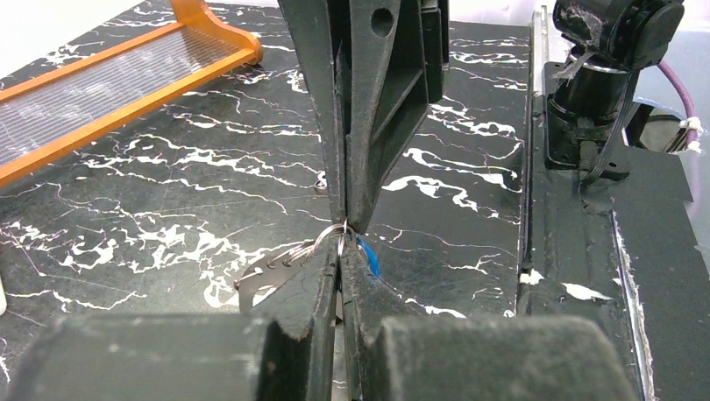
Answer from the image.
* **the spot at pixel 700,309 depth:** 254 mm
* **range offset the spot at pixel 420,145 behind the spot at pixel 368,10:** 253 mm
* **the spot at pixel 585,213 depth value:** 320 mm
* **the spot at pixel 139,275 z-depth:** 287 mm
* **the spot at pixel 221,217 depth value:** 326 mm
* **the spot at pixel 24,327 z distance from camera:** 259 mm
